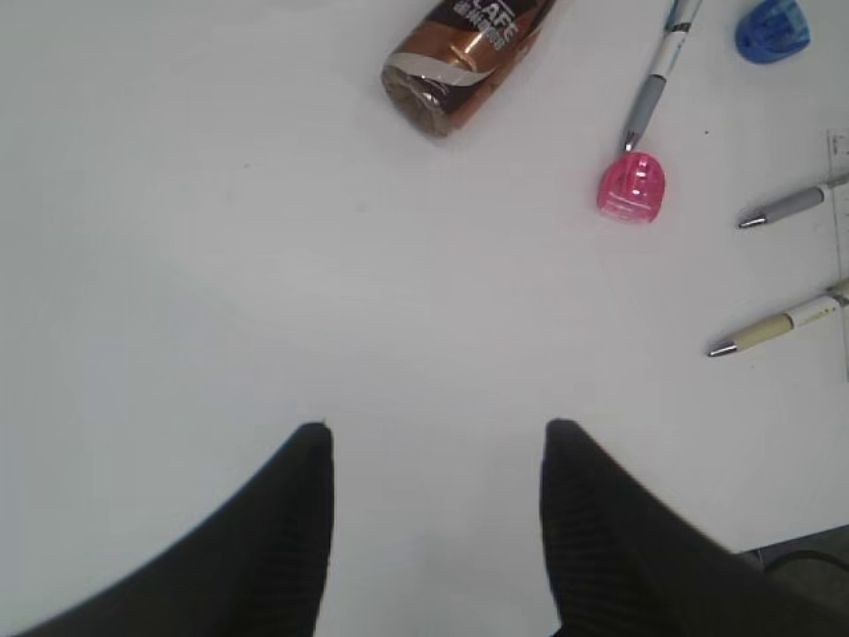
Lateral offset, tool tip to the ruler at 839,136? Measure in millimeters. Roughly 263 mm right for the ruler at 839,136.
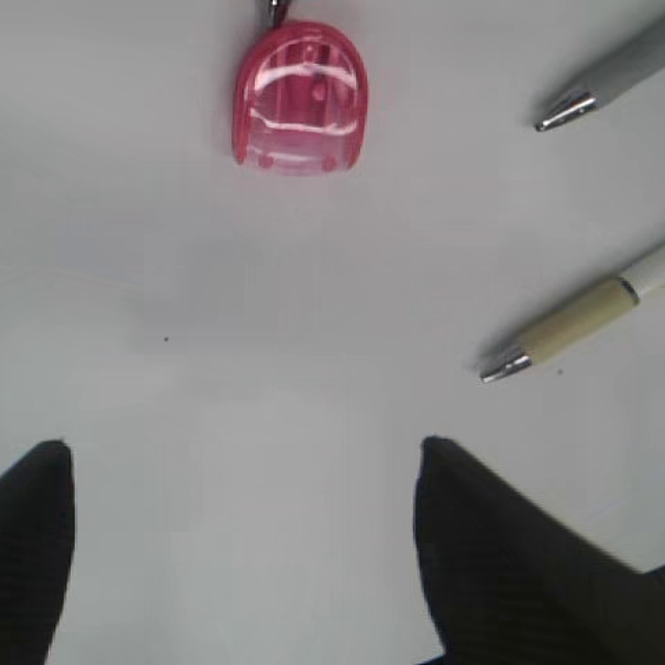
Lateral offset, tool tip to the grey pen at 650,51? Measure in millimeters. Roughly 115 mm right for the grey pen at 650,51.
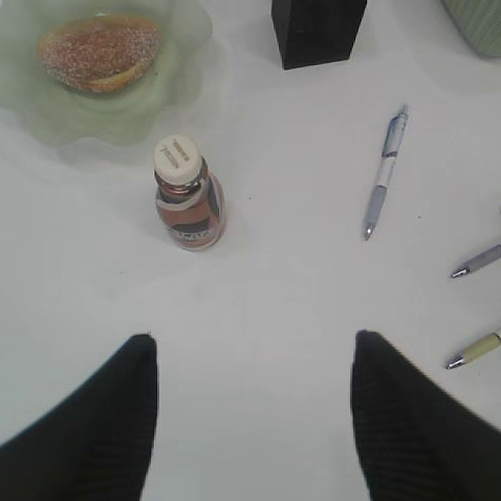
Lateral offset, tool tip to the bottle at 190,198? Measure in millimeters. Roughly 45 mm left for the bottle at 190,198.
